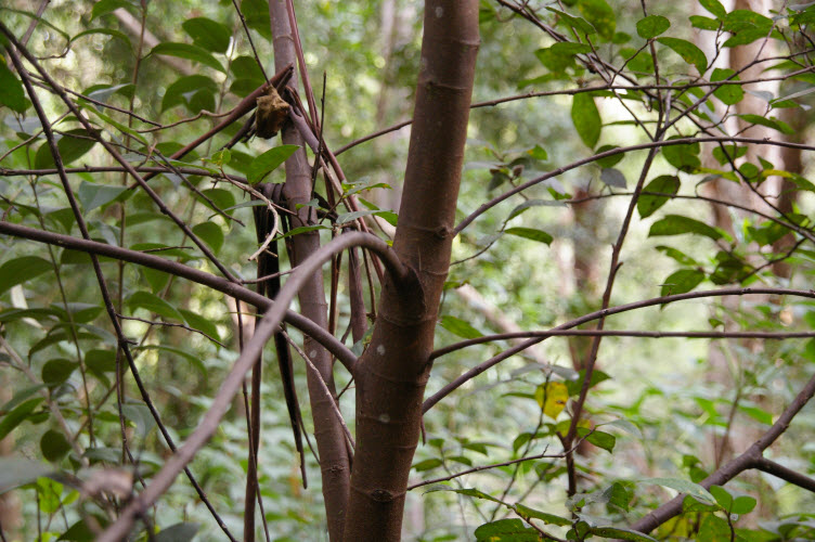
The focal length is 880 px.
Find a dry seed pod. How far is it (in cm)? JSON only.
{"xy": [270, 114], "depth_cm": 73.6}
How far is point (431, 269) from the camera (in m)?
0.626
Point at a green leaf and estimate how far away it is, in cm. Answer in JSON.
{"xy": [188, 54], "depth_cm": 90.1}
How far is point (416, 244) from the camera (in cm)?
61.9
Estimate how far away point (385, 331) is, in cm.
62.0
